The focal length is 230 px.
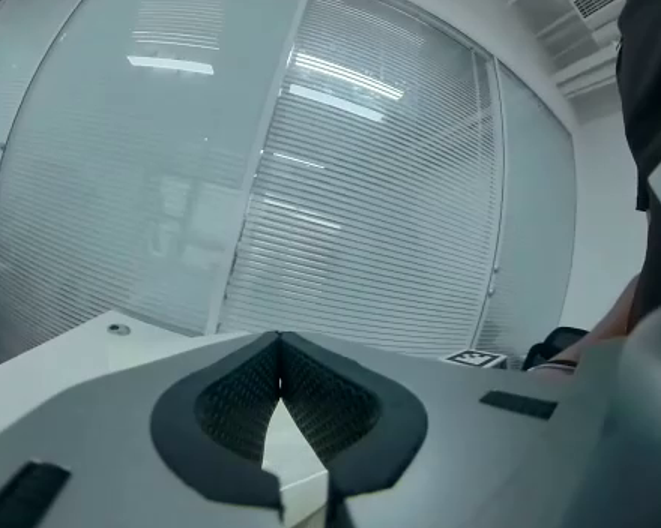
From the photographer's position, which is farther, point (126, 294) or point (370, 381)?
point (126, 294)

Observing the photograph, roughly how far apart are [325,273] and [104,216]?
2.322 ft

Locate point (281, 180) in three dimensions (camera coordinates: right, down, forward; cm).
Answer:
(-13.7, -24.3, 62.0)

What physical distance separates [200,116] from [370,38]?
742mm

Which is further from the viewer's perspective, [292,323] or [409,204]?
[409,204]

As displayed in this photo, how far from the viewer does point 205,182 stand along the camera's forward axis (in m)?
0.542

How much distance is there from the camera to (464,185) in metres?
0.852

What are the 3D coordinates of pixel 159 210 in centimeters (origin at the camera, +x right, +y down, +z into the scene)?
(-47.9, -14.0, 51.1)

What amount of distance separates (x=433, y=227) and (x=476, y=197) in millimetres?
284

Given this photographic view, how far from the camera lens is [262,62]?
53.1cm

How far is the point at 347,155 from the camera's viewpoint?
2.216 feet

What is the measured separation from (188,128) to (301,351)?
708mm

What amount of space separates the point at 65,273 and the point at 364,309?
0.998 metres

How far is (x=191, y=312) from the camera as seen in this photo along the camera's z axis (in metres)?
0.590

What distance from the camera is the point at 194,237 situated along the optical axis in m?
0.559

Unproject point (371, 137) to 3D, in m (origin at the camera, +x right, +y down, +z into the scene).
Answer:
(0.154, -0.415, 0.695)

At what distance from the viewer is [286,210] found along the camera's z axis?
0.637m

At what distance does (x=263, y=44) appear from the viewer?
0.519 m

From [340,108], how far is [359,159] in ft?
0.610

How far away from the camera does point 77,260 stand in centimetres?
43.6
